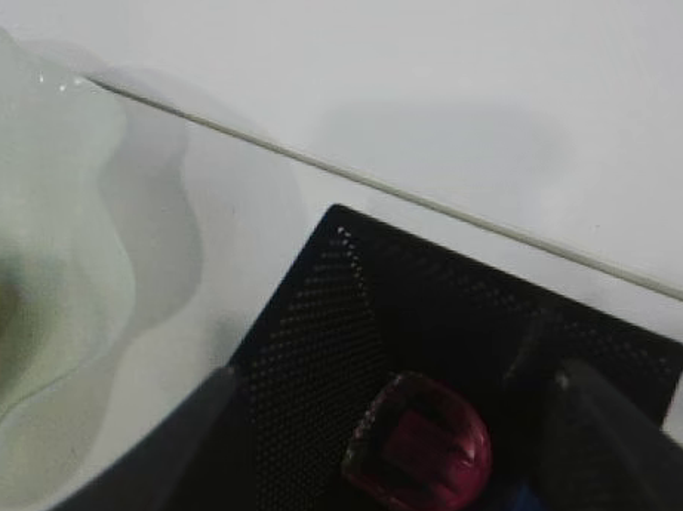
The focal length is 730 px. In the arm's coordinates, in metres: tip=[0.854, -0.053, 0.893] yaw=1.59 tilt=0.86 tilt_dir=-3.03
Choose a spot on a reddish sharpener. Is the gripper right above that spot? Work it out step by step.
Reddish sharpener: pixel (420, 446)
Going straight down, the gripper lands at: (426, 458)
Gap right in the image ≈ -0.001 m
Gap up in the image ≈ 0.004 m
Image right, in the arm's axes = (cos(yaw), sin(yaw)) = (cos(1.59), sin(1.59)) = (-0.019, 1.000)
Image up, in the arm's axes = (-sin(yaw), cos(yaw)) = (-1.000, -0.019)
Move = gap right × image right + gap up × image up = -0.001 × (-0.019, 1.000) + 0.004 × (-1.000, -0.019) = (-0.004, -0.001) m
Goal = tip + move = (0.854, -0.053) + (-0.004, -0.001) = (0.850, -0.054) m
Distance to move = √((-0.004)² + (-0.001)²) = 0.004 m
Lined up (within 0.02 m)? 0.004 < 0.02, so yes
